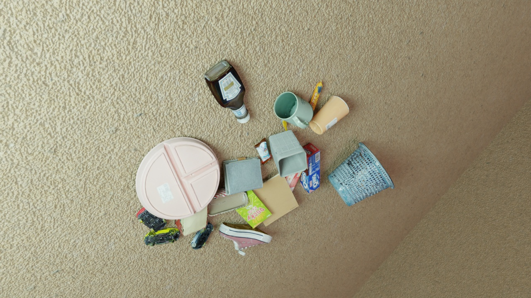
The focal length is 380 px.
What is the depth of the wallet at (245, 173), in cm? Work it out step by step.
Edges: (224, 178), (261, 173)
Real size ≈ 11.5 cm
Apparent size = sqrt((261 - 224)^2 + (178 - 173)^2) = 37 px
Distance = focal length * real size / apparent size = 380 * 11.5 / 37 = 118.1 cm
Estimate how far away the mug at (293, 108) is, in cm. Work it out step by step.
Edges: (275, 100), (311, 118)
Real size ≈ 12.0 cm
Apparent size = sqrt((311 - 275)^2 + (118 - 100)^2) = 40 px
Distance = focal length * real size / apparent size = 380 * 12.0 / 40 = 114.0 cm
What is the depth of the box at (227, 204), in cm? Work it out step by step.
Edges: (207, 206), (247, 194)
Real size ≈ 12.9 cm
Apparent size = sqrt((247 - 207)^2 + (206 - 194)^2) = 42 px
Distance = focal length * real size / apparent size = 380 * 12.9 / 42 = 116.7 cm
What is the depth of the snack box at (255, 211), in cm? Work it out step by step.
Edges: (246, 192), (268, 217)
Real size ≈ 11.7 cm
Apparent size = sqrt((268 - 246)^2 + (217 - 192)^2) = 33 px
Distance = focal length * real size / apparent size = 380 * 11.7 / 33 = 134.7 cm
